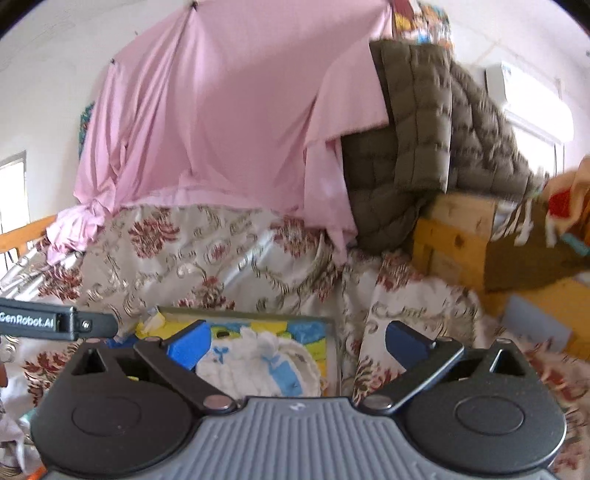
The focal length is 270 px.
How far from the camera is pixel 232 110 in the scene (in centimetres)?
90.2

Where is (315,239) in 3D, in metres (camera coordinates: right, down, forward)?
(0.042, -0.044, 0.683)

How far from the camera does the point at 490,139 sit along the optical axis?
0.56 meters

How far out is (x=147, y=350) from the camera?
7.8 cm

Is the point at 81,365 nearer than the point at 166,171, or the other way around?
the point at 81,365

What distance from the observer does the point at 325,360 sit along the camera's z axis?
399 millimetres

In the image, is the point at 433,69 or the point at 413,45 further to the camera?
the point at 413,45

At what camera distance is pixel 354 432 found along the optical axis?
0.05 m

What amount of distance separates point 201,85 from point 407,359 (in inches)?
44.32

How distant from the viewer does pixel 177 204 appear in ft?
2.33

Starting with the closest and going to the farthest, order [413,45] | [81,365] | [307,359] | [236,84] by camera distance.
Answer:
1. [81,365]
2. [307,359]
3. [413,45]
4. [236,84]

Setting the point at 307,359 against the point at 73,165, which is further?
the point at 73,165

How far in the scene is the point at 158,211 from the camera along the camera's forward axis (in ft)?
2.27

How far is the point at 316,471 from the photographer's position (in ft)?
0.12

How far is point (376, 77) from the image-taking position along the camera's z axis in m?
0.61

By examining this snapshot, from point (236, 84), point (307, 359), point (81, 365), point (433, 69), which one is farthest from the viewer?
point (236, 84)

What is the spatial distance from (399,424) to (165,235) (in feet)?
2.28

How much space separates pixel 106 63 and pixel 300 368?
1.50 meters

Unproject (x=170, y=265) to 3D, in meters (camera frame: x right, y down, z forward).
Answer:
(-0.292, 0.019, 0.574)

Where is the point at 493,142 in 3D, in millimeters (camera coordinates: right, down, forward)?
(534, -313, 560)

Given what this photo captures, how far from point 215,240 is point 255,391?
17.74 inches

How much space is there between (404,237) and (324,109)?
44.0 centimetres

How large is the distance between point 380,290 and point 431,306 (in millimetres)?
103
